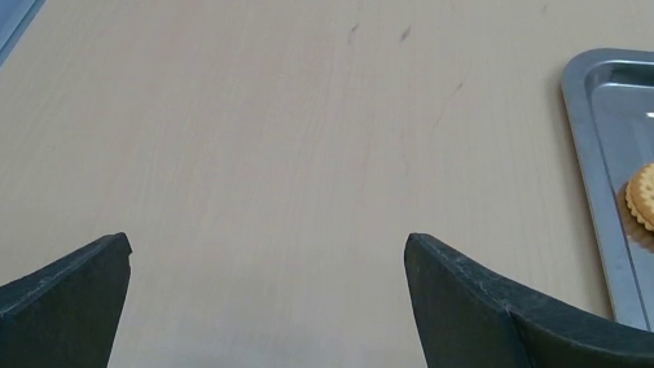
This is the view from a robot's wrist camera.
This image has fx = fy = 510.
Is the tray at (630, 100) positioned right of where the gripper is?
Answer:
yep
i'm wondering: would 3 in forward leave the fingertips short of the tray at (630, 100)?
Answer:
yep
